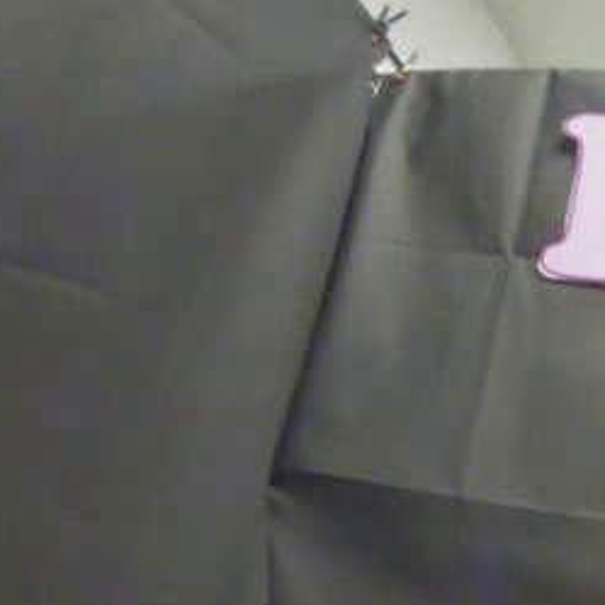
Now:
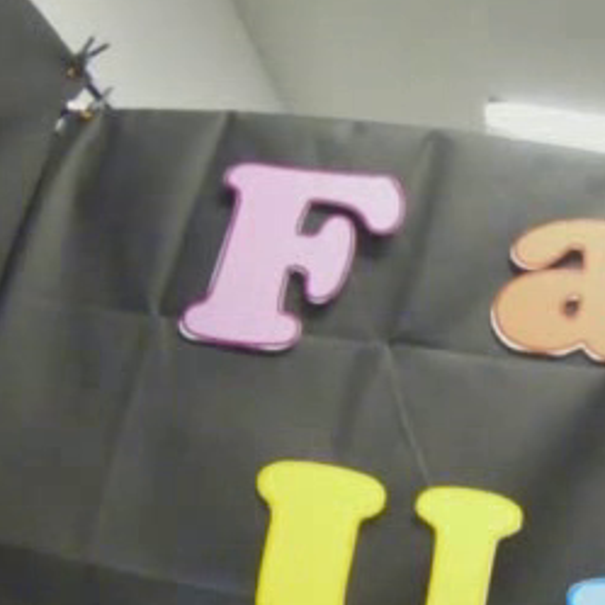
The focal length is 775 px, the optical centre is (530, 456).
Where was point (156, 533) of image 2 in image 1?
[529, 465]
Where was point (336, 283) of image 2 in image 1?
out of view
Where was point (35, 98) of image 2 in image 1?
[346, 61]
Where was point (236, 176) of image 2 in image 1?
[575, 125]
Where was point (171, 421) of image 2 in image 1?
[538, 357]
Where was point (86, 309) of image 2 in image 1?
[437, 253]
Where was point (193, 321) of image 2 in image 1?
[552, 261]
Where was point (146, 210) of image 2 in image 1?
[485, 160]
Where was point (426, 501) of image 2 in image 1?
out of view
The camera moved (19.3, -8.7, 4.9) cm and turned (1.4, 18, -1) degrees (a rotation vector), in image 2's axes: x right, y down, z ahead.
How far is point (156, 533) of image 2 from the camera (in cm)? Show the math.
In image 1: (529, 465)
Lens distortion: too large to triangulate
Depth ≈ 104.1 cm
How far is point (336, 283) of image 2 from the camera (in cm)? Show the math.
In image 1: out of view, so can't triangulate
Depth ≈ 116.8 cm
